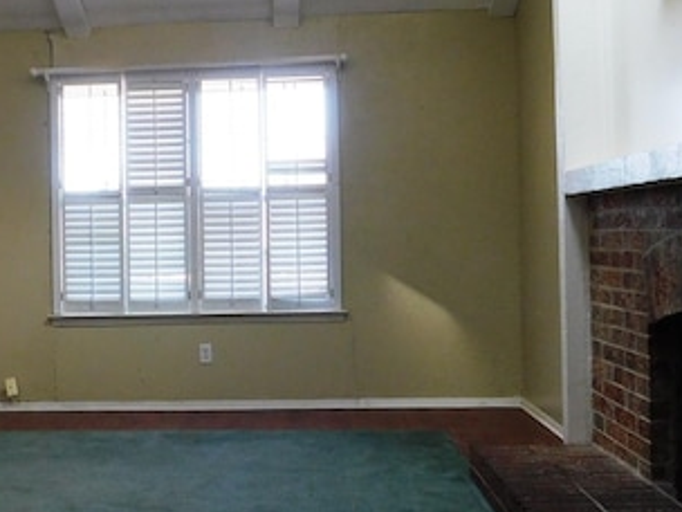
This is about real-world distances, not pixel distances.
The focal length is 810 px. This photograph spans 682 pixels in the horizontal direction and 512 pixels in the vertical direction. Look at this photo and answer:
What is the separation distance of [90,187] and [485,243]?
2575mm

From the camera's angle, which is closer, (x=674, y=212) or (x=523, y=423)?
(x=674, y=212)

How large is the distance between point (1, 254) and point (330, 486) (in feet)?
9.41

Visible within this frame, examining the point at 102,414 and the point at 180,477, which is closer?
the point at 180,477

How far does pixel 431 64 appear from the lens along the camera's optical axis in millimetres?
5301

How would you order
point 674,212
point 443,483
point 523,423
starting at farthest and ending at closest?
1. point 523,423
2. point 443,483
3. point 674,212

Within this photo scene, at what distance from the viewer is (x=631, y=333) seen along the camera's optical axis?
329 cm

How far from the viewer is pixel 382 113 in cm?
526

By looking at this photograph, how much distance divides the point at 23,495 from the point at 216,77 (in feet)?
9.61

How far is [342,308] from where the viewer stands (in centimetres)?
524

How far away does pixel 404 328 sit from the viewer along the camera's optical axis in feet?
17.3

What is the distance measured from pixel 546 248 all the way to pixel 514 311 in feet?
2.33

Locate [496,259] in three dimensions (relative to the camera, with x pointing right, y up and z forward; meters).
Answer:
(0.95, -0.01, 5.33)

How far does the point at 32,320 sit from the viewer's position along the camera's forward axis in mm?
5094

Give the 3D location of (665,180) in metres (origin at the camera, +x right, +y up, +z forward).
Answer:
(1.02, 0.25, 2.78)

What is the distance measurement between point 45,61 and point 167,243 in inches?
57.6

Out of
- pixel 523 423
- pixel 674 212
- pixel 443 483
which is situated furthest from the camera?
pixel 523 423

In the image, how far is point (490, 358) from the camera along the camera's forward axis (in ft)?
17.5

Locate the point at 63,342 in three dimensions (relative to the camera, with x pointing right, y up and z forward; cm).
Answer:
(-182, -57, 510)

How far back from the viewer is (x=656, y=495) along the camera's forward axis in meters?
2.95

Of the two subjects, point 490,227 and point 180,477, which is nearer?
point 180,477

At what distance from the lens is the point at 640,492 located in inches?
117

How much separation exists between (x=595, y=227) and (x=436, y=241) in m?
1.74
